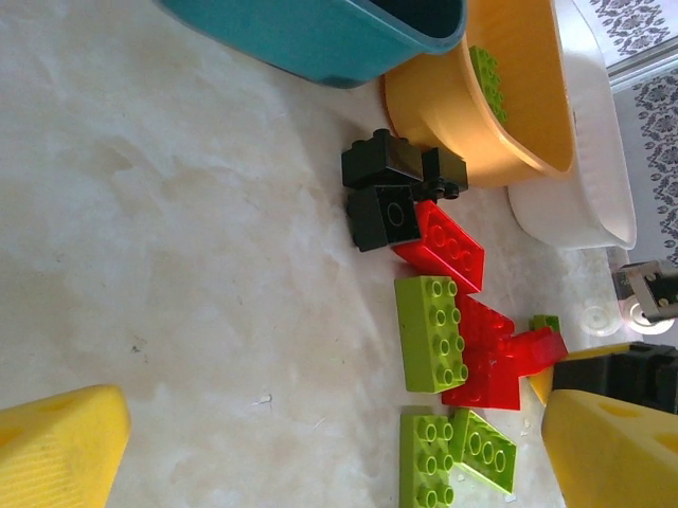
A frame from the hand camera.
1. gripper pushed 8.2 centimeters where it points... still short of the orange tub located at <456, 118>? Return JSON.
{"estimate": true}
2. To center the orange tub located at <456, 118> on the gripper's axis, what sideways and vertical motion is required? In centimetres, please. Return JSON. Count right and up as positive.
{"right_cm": 6.7, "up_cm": 4.0}
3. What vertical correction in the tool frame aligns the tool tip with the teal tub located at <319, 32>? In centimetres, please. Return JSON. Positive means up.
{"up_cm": 8.1}
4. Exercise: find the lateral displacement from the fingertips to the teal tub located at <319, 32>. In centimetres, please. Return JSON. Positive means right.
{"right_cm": -0.7}
